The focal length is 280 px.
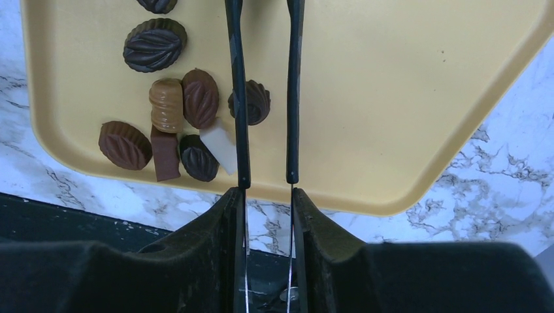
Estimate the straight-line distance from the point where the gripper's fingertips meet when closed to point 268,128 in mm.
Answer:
72

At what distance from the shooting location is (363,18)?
17.6 cm

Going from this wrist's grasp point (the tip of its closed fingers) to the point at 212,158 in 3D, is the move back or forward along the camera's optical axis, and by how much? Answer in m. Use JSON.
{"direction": "forward", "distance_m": 0.047}

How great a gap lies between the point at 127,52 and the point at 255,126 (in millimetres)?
91

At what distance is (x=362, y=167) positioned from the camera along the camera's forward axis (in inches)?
9.81

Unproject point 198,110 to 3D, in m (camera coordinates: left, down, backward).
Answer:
(0.049, -0.029, -0.174)

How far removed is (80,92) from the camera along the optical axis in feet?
0.55

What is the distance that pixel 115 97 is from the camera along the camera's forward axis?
6.84 inches

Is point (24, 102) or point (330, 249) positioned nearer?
point (330, 249)

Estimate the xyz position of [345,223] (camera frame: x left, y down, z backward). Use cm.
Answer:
(-6.9, 6.9, -29.5)

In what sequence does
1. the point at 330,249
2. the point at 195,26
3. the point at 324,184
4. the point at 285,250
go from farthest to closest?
the point at 285,250 > the point at 324,184 > the point at 195,26 > the point at 330,249

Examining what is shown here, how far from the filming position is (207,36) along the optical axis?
165 millimetres

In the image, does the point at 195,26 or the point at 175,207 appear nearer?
the point at 195,26

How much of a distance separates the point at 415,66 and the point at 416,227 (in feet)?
0.66

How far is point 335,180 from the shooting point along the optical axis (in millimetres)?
252

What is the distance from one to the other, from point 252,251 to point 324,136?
0.484 ft

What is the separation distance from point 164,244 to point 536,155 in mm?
371

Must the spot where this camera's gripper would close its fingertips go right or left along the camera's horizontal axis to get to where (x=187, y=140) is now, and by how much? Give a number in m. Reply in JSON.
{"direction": "left", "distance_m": 0.057}

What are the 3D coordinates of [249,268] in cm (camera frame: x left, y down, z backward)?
(3.2, 12.1, -30.8)

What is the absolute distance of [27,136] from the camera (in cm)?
18.0

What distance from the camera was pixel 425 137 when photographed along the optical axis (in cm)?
24.3

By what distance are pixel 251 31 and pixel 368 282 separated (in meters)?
0.17

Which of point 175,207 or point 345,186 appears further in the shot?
point 345,186

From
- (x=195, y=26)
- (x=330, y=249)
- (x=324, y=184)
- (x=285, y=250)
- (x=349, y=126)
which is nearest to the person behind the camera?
(x=330, y=249)

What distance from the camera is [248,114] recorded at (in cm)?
18.1

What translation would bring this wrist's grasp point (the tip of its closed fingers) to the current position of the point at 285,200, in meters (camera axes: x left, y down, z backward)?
(-0.011, 0.018, -0.095)

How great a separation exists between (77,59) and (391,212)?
27.8 centimetres
